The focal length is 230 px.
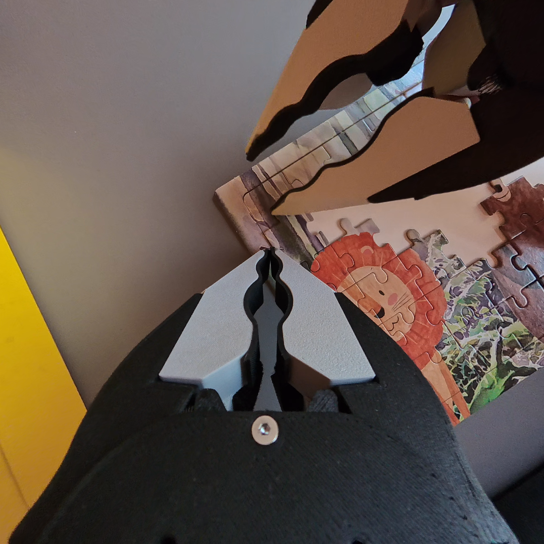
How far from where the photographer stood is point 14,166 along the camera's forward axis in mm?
164

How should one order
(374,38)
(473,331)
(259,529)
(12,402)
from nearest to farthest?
(259,529) < (374,38) < (12,402) < (473,331)

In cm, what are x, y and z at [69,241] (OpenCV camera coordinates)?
(-14.2, -2.1, 16.0)

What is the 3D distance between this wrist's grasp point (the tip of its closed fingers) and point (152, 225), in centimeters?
8.6

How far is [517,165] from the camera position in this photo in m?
0.074

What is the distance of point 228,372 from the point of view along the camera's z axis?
0.068 metres

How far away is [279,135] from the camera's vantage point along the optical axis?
13.1 centimetres

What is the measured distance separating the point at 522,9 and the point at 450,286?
133 mm

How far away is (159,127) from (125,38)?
0.244 ft

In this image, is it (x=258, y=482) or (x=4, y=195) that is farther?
(x=4, y=195)

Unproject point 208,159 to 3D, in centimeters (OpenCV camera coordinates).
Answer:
(-4.5, -8.0, 16.2)

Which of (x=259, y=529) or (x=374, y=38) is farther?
(x=374, y=38)

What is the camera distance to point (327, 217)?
159 mm

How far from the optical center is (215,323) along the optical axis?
0.082m

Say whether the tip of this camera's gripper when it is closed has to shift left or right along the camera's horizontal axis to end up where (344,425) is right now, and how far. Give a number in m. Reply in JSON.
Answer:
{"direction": "right", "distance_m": 0.017}

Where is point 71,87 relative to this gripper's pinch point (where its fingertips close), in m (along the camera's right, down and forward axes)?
(-0.146, -0.121, 0.014)

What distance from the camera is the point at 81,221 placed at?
6.34 inches

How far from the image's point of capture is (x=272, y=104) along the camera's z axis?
0.116 meters

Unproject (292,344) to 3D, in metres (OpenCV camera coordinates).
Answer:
(0.007, 0.024, 0.074)

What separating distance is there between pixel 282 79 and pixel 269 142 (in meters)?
0.030

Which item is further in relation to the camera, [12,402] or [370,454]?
[12,402]

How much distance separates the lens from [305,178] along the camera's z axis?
16.0cm

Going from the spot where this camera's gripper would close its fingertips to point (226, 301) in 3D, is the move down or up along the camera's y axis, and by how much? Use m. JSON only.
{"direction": "down", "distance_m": 0.026}

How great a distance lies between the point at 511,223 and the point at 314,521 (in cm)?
20.9

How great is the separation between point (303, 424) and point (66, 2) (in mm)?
311

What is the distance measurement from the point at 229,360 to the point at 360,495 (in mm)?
42

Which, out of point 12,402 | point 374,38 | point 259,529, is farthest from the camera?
point 12,402
